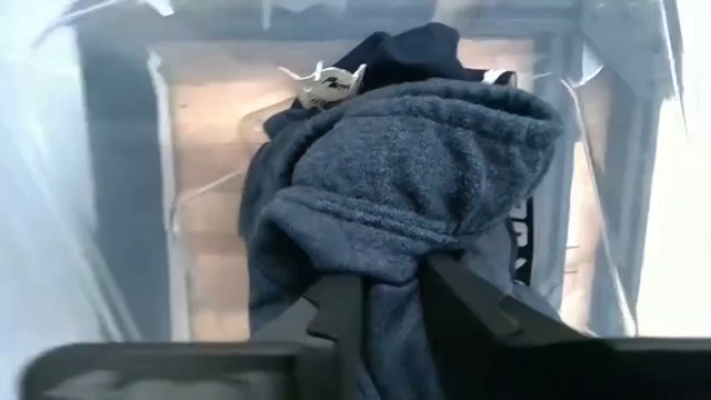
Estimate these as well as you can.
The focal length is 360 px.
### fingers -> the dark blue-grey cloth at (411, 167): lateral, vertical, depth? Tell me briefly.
Estimate: 0.1 inches right, 1.2 inches up and 0.2 inches back.

